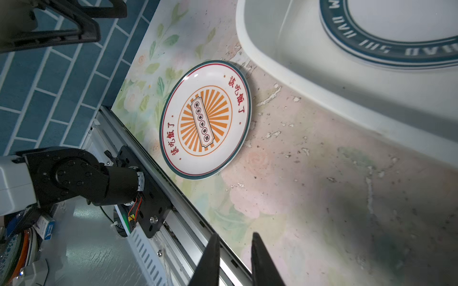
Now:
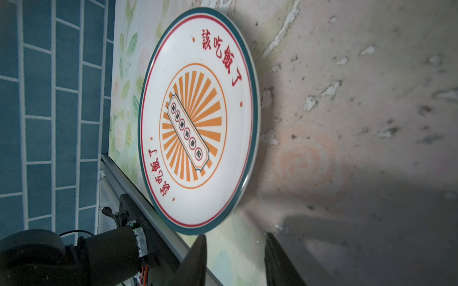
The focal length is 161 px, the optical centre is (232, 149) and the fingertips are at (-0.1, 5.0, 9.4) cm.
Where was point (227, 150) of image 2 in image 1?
[225, 142]
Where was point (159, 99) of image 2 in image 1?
[187, 94]
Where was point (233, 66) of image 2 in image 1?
[242, 103]
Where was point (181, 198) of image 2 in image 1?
[186, 159]
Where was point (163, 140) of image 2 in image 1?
[181, 120]
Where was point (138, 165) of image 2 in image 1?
[149, 129]
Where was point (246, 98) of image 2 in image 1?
[243, 122]
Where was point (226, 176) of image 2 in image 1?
[220, 154]
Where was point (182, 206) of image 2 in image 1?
[185, 163]
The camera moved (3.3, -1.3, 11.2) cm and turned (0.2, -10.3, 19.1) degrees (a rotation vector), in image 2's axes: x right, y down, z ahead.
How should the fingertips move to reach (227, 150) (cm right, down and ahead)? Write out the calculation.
Match in image 1: (225, 142)
Lens distortion: small
Without the rotation = (225, 142) rotated by (-0.2, 10.3, -19.1) degrees = (252, 140)
Disparity in x = 252 - 227 = 25 px
Pixels from centre = 252 - 232 = 20 px
Depth = (focal length * move right - pixels from centre * move ahead) / disparity = (161 * 3.3 - 20 * 11.2) / 25 = (531.3 - 224) / 25 = 307.3 / 25 = 12.3 cm
Right of the camera = (x - centre x) * depth / focal length = (227 - 232) * 12.3 / 161 = -0.4 cm
Down from the camera = (y - centre y) * depth / focal length = (150 - 149) * 12.3 / 161 = 0.1 cm
Offset = (right, down, depth) - fingertips = (-0.4, 0.1, 12.3) - (-0.1, 5.0, 9.4) = (-0.3, -4.9, 2.9) cm
Would the fingertips close on that exact spot? no
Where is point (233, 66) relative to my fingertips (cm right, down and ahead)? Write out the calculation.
Match in image 1: (242, 103)
Lens distortion: small
Without the rotation = (242, 103) rotated by (-0.2, 10.3, -19.1) degrees = (255, 97)
Disparity in y = 97 - 66 = 31 px
Pixels from centre = 97 - 149 = -52 px
Depth = (focal length * move down - pixels from centre * move ahead) / disparity = (161 * (-1.3) - (-52) * 11.2) / 31 = (-209.3 - (-582.4)) / 31 = 373.1 / 31 = 12.0 cm
Right of the camera: about 0.1 cm
Down from the camera: about -5.8 cm
Offset = (right, down, depth) - fingertips = (0.1, -5.8, 12.0) - (-0.1, 5.0, 9.4) = (0.2, -10.8, 2.6) cm
Would the fingertips close on that exact spot? no
